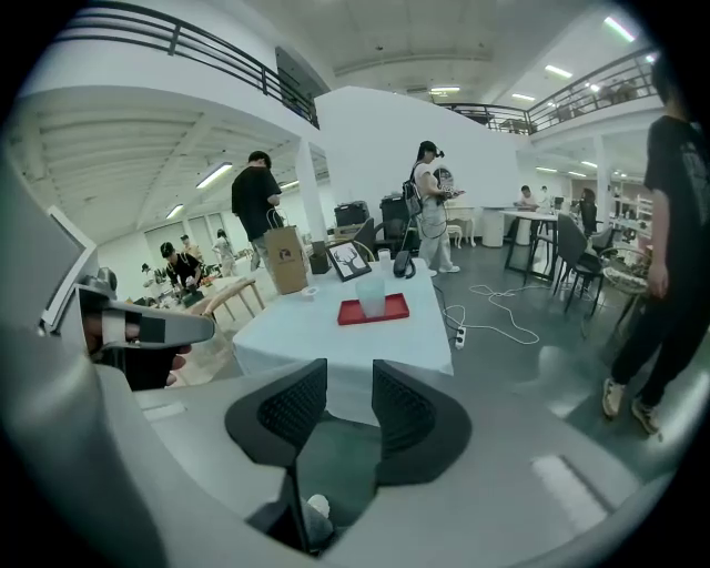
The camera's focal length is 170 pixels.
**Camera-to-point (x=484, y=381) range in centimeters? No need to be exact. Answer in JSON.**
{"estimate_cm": 53}

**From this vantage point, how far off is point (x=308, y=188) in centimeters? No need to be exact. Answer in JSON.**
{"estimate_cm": 185}

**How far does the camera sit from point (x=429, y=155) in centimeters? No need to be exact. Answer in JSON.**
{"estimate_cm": 108}

